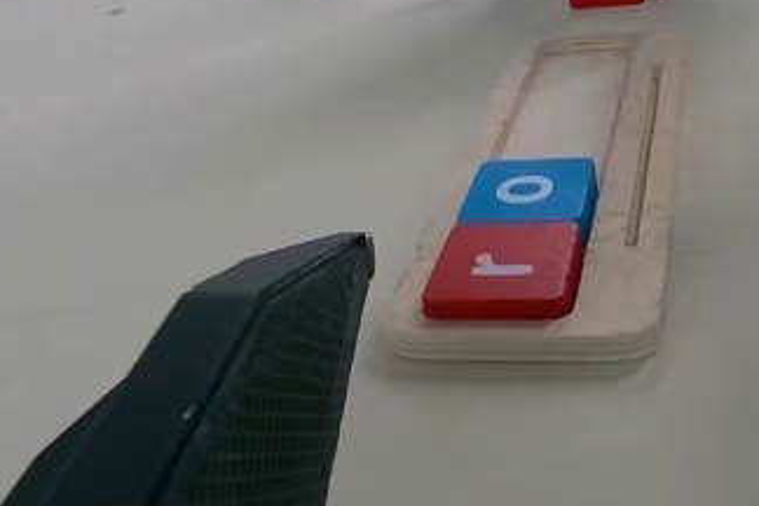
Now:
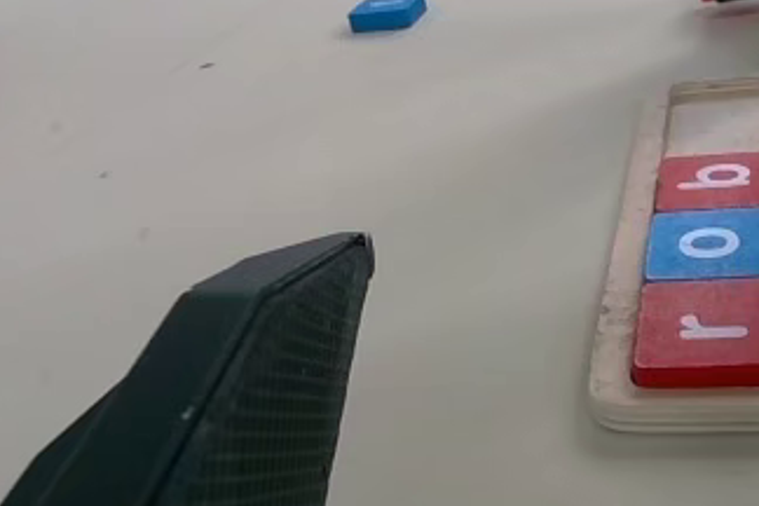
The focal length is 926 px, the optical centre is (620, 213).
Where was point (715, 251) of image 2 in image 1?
[528, 197]
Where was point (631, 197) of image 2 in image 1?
[473, 147]
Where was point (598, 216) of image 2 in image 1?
[444, 164]
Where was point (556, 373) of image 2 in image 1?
[368, 306]
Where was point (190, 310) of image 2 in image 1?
on the gripper
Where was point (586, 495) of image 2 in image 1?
[366, 413]
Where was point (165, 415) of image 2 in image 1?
on the gripper
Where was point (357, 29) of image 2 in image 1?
out of view
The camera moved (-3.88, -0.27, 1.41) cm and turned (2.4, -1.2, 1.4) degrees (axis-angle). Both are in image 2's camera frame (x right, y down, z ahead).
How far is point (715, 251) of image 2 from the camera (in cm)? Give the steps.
Match in image 1: (528, 197)
Lens distortion: small
Corrected for the turn = (528, 197) rotated by (-2.4, 1.2, -1.4) degrees = (548, 238)
Shift in x = 548 - 715 = -167 px
Pixels from centre = 548 - 620 = -72 px
Depth = (focal length * move right - pixels from centre * move ahead) / shift = (926 * (-3.88) - (-72) * 1.41) / (-167) = (-3592.88 - (-101.52)) / (-167) = -3491.36 / (-167) = 20.9 cm
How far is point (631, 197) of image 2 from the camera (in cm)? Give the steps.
Match in image 1: (473, 147)
Lens distortion: small
Corrected for the turn = (473, 147) rotated by (-2.4, 1.2, -1.4) degrees = (492, 189)
Shift in x = 492 - 631 = -139 px
Pixels from centre = 492 - 620 = -128 px
Depth = (focal length * move right - pixels from centre * move ahead) / shift = (926 * (-3.88) - (-128) * 1.41) / (-139) = (-3592.88 - (-180.48)) / (-139) = -3412.4 / (-139) = 24.5 cm
